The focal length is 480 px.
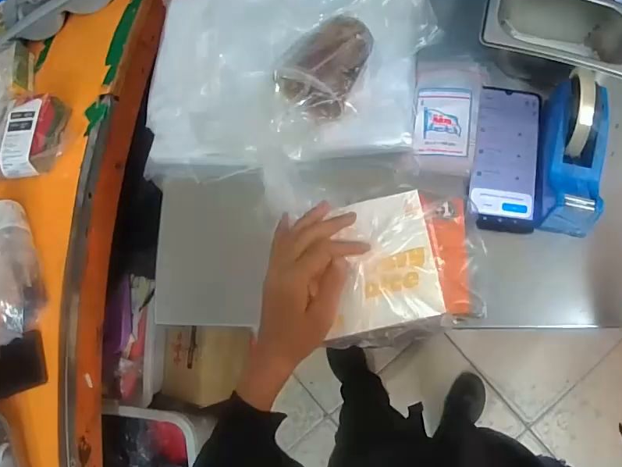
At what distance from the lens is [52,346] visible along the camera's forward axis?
0.600 m

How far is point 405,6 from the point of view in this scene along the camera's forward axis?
1.724 feet

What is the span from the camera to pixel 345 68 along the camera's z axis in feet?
1.506

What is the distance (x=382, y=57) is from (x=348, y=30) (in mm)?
60

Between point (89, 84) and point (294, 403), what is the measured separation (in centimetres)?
97.8

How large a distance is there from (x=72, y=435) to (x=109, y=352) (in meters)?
0.413

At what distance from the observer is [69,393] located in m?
0.590

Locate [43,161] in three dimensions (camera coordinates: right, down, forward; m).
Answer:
(-0.402, -0.117, 0.632)

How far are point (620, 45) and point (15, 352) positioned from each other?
1179 millimetres

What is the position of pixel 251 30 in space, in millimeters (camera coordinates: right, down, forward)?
(-81, -248, 552)

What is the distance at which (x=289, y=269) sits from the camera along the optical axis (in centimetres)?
37.0

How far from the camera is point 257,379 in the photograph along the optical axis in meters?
0.364

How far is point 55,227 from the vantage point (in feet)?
2.053

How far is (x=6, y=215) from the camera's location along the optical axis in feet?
1.976

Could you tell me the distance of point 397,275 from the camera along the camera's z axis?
1.275ft

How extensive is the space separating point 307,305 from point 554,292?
351mm

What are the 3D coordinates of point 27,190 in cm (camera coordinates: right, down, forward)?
(-44.5, -8.0, 65.3)
